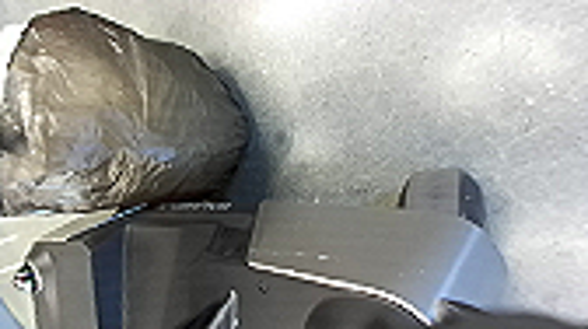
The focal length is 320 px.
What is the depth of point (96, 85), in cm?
36.0
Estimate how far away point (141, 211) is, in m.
0.464
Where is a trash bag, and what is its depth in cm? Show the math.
Location: (124, 124)
Edges: (118, 27), (126, 206)
Size in pixels = √((126 - 118)² + (206 - 27)²) = 179 px
Physical size ≈ 22.5 cm
Distance = focal length · physical size / size in pixels = 320 · 22.5 / 179 = 40.2 cm
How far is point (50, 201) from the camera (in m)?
0.381
